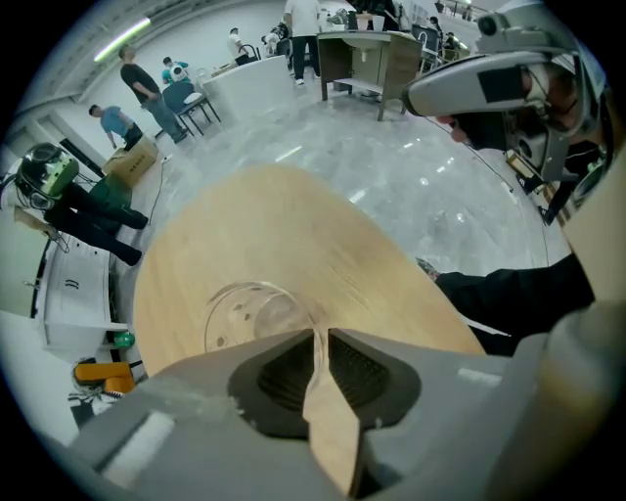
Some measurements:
the depth at the surface at column 411, row 162? -> roughly 0.761 metres
Report the depth value at the oval wooden table at column 293, row 224. -> roughly 0.188 metres
